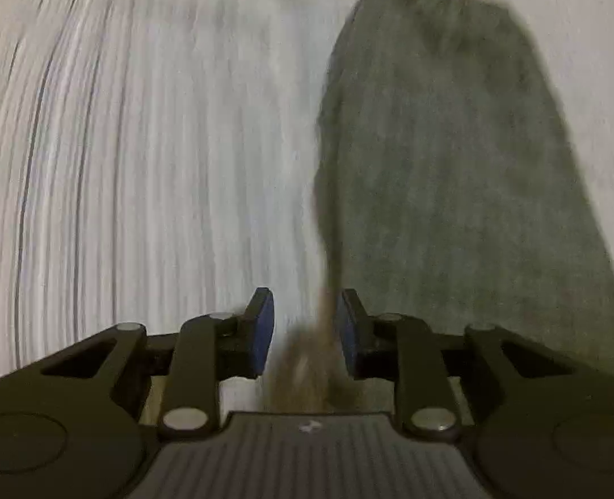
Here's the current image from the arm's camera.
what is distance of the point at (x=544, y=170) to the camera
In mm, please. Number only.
283

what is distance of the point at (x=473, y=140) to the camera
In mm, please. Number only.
262

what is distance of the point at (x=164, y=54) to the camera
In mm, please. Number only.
208

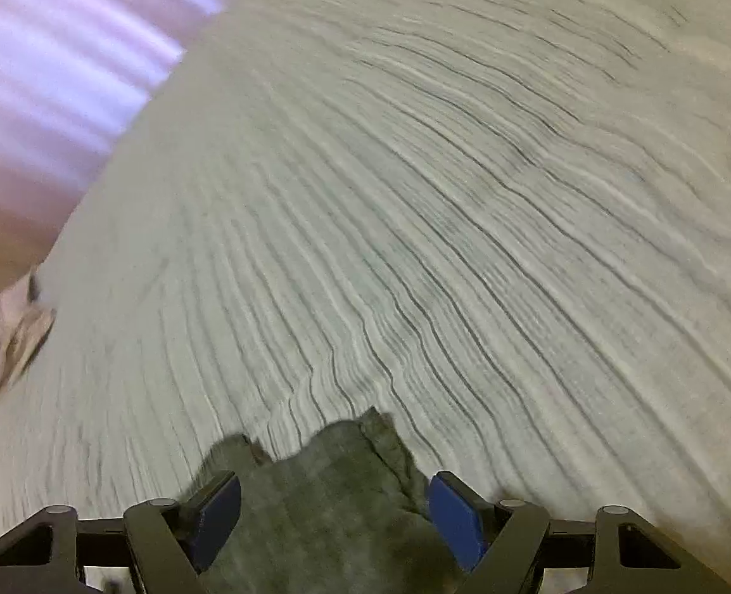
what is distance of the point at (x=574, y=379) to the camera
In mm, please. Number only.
192

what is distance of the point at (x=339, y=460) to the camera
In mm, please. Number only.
243

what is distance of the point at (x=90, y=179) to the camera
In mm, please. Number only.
1514

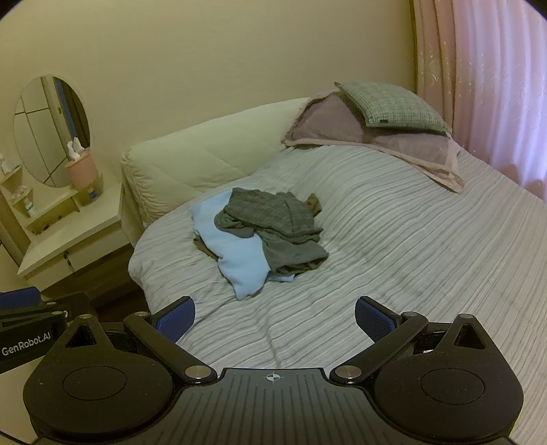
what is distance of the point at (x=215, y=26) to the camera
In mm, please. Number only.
837

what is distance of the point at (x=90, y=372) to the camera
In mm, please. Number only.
47

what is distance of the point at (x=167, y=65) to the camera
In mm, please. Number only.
852

